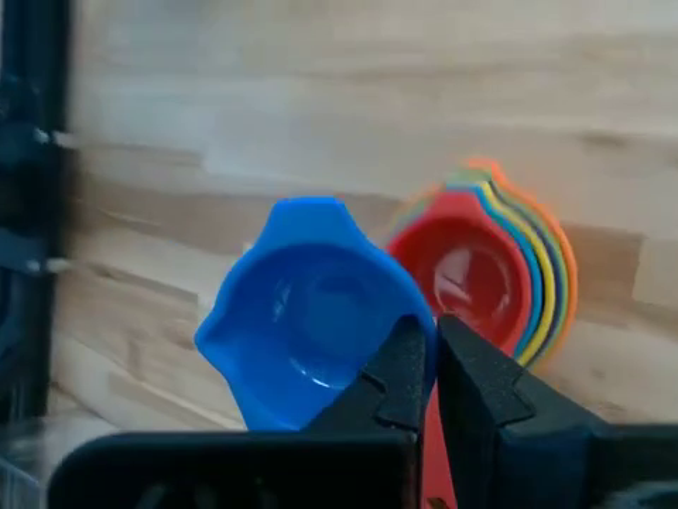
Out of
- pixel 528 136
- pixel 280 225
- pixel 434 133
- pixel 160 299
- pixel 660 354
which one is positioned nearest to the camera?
pixel 280 225

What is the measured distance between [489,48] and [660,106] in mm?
85

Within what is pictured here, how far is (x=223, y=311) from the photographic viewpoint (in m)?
0.11

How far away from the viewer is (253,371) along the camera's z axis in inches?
4.71

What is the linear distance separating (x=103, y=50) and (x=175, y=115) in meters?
0.10

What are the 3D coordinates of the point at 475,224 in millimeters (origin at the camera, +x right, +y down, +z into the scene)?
(50, -11, 164)

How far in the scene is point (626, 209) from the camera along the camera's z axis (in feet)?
0.64

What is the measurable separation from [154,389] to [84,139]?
0.22 m

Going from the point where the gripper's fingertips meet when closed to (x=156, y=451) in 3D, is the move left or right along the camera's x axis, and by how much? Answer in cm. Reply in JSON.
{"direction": "left", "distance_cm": 3.6}

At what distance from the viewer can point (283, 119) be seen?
0.979ft

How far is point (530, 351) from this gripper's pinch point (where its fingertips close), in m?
0.07

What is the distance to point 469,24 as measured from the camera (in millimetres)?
231

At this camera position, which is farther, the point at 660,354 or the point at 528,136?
the point at 528,136

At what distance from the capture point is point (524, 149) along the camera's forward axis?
21.8cm

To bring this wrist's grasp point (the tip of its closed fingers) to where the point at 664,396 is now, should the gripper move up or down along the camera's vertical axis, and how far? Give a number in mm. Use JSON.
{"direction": "down", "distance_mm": 44}

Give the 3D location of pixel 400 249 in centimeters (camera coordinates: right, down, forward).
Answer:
(2.4, -0.2, 17.8)

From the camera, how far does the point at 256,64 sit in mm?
308

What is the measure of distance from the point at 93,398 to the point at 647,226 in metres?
0.44

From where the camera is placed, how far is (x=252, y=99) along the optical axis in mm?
312

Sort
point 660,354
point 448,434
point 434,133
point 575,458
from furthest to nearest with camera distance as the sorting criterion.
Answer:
point 434,133, point 660,354, point 448,434, point 575,458

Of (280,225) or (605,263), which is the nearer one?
(280,225)

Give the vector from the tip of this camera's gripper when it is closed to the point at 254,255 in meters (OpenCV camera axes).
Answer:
(-0.041, -0.019, 0.000)

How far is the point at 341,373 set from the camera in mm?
123

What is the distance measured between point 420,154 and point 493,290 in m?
0.10

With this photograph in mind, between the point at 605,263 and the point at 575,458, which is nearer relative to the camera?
the point at 575,458

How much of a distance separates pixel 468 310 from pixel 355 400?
0.12 metres

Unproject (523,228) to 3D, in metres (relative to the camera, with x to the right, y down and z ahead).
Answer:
(0.067, -0.010, 0.161)
